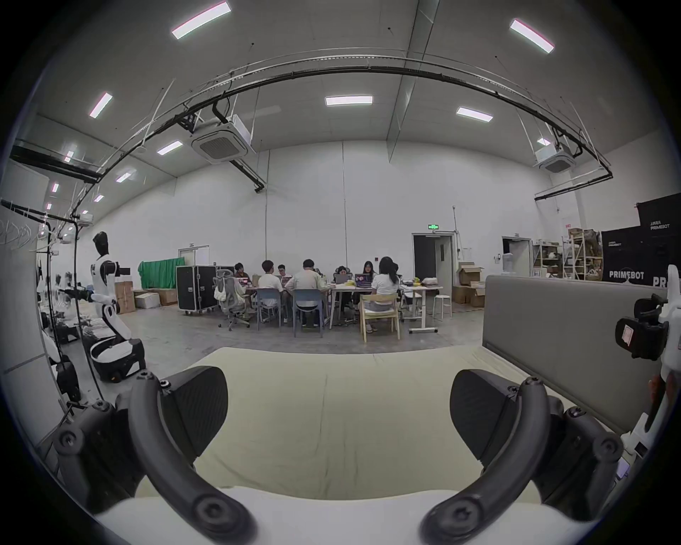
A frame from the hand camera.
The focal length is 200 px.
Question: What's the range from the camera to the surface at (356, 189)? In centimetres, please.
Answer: 604.7 centimetres

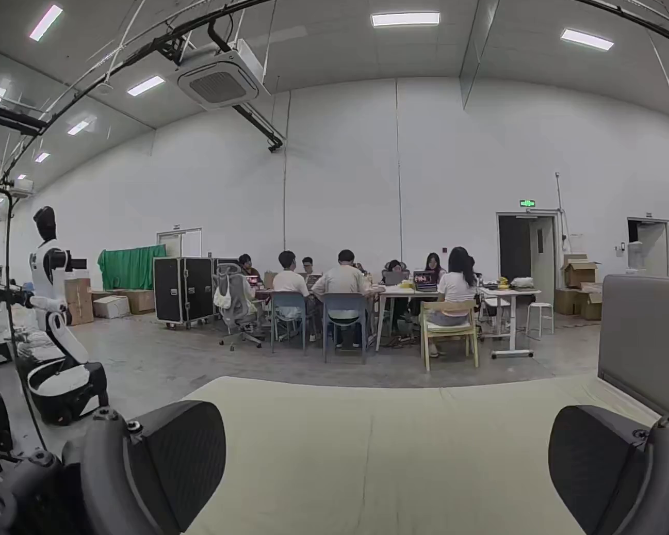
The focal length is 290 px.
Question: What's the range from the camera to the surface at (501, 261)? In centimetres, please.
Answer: 598.1 centimetres

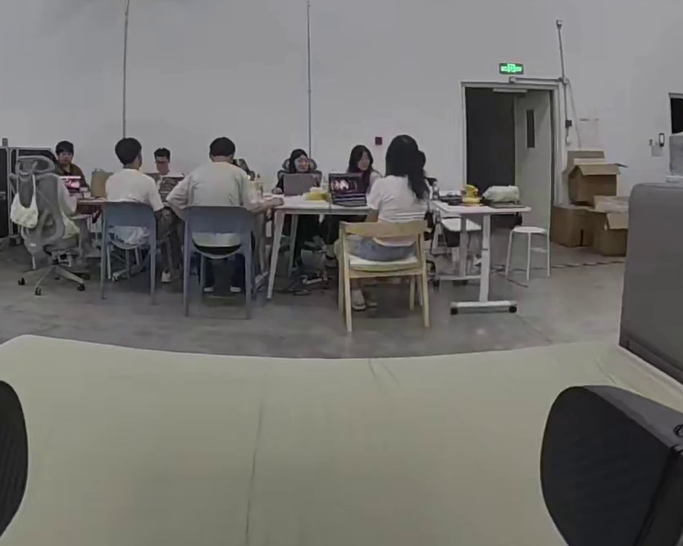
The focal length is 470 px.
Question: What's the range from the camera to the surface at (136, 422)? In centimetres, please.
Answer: 99.1 centimetres

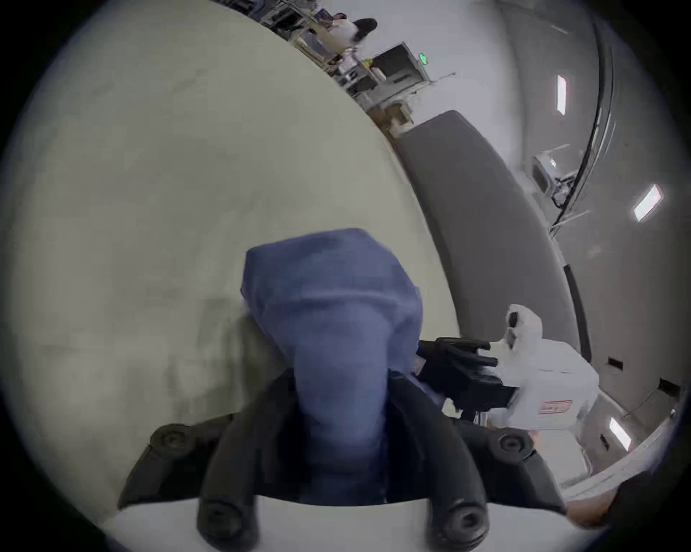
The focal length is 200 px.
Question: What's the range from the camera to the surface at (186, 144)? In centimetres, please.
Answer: 10.8 centimetres

